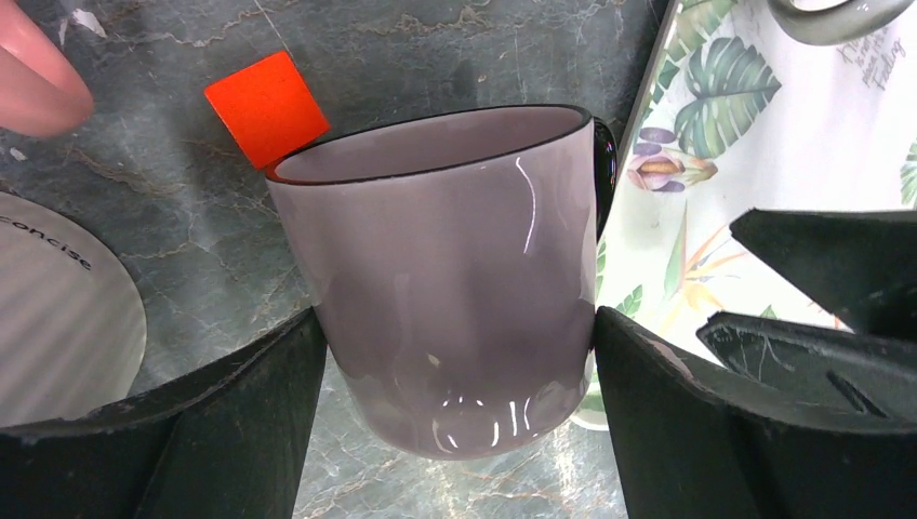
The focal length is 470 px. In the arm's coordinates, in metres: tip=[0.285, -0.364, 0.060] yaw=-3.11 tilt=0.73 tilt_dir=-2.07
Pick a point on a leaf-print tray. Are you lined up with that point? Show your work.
Leaf-print tray: at (772, 127)
Spot straight below the gripper: (459, 319)
Offset right in the image ≈ 0.200 m
Offset up in the image ≈ 0.060 m
Image right, in the arm's axes = (cos(yaw), sin(yaw)) = (cos(-3.11), sin(-3.11)) = (-1.000, -0.032)
Image up, in the arm's axes = (-sin(yaw), cos(yaw)) = (0.032, -1.000)
Move = offset right × image right + offset up × image up = 0.200 × (-1.000, -0.032) + 0.060 × (0.032, -1.000) = (-0.198, -0.066) m
New position = tip + move = (0.285, -0.364) + (-0.198, -0.066) = (0.087, -0.430) m
Distance to move = √((-0.198)² + (-0.066)²) = 0.209 m
Lined up (within 0.02 m)? 0.209 ≥ 0.02, so no
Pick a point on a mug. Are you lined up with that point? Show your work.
Mug: at (443, 208)
Spot straight below the gripper: (459, 319)
Offset right in the image ≈ -0.020 m
Offset up in the image ≈ 0.042 m
Image right, in the arm's axes = (cos(yaw), sin(yaw)) = (cos(-3.11), sin(-3.11)) = (-1.000, -0.032)
Image up, in the arm's axes = (-sin(yaw), cos(yaw)) = (0.032, -1.000)
Move = offset right × image right + offset up × image up = -0.020 × (-1.000, -0.032) + 0.042 × (0.032, -1.000) = (0.021, -0.041) m
New position = tip + move = (0.285, -0.364) + (0.021, -0.041) = (0.306, -0.405) m
Distance to move = √(0.021² + (-0.041)²) = 0.046 m
Lined up (within 0.02 m)? 0.046 ≥ 0.02, so no
